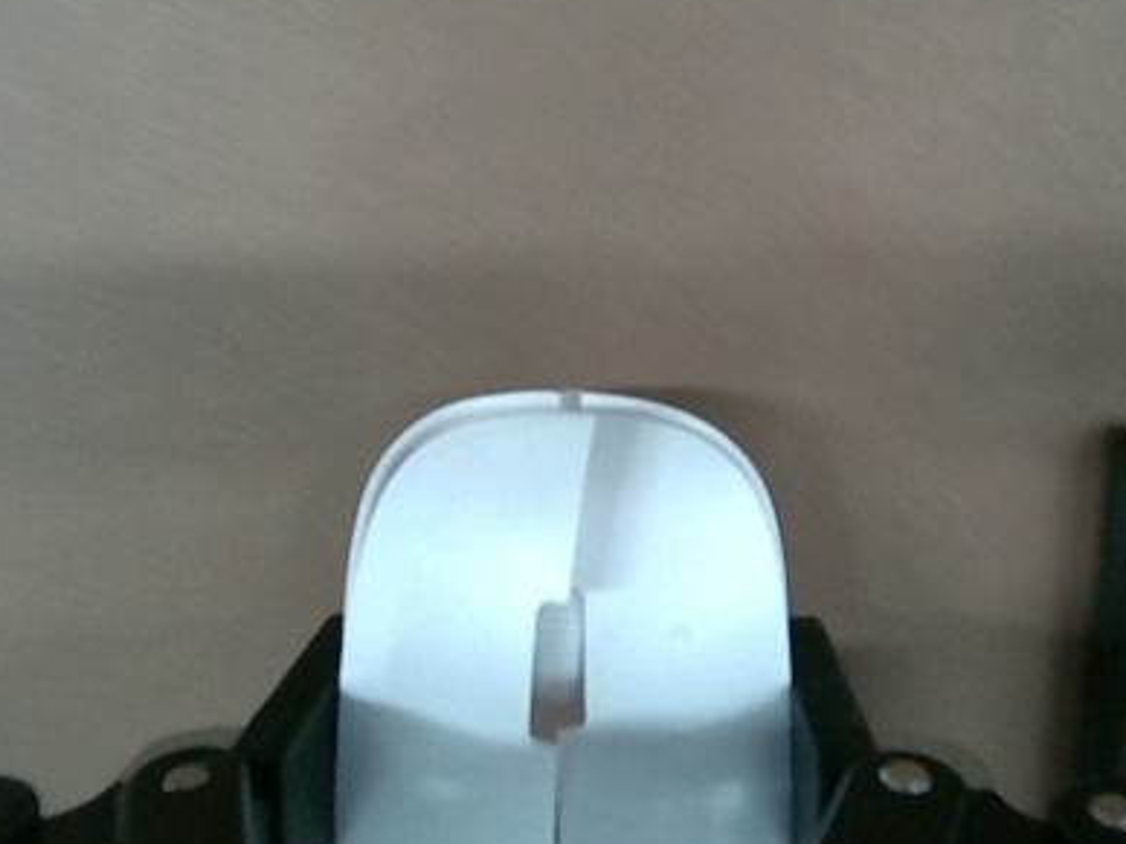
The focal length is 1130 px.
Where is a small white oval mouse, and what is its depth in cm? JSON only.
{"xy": [567, 659], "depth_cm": 12.9}
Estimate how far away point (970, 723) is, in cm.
15.9
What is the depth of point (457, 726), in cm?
12.8
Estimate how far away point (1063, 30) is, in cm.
15.1
